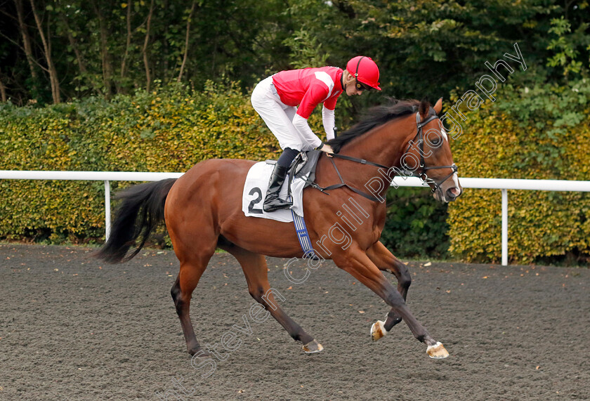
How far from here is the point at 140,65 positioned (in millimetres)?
25281

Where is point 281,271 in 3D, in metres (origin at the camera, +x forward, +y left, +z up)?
(14.07, 0.15, -0.79)

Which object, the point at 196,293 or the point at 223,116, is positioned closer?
the point at 196,293

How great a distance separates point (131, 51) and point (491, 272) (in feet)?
39.2

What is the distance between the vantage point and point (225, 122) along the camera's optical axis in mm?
16734

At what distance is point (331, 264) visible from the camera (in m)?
15.0

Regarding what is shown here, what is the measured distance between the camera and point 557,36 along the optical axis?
703 inches

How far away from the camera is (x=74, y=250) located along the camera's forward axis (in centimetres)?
1658

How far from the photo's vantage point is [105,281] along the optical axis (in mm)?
12992

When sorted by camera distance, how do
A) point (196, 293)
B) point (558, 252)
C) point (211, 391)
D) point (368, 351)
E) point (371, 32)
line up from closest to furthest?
point (211, 391) < point (368, 351) < point (196, 293) < point (558, 252) < point (371, 32)

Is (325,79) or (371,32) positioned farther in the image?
(371,32)

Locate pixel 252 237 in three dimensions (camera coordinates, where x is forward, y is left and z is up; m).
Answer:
(8.82, 0.30, -0.26)

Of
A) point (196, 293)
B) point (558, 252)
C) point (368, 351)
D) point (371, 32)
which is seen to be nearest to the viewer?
point (368, 351)

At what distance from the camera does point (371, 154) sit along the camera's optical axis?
332 inches

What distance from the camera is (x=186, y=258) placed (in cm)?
911

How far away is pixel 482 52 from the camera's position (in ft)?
57.5

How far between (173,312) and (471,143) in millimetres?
5756

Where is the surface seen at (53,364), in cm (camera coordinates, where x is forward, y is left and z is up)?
(809, 155, -106)

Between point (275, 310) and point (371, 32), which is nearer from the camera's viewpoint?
point (275, 310)

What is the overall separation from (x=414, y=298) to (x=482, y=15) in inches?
252

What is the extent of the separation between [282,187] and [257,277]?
1089 mm

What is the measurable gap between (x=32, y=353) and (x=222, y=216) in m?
1.65

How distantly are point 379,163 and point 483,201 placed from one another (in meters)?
7.08
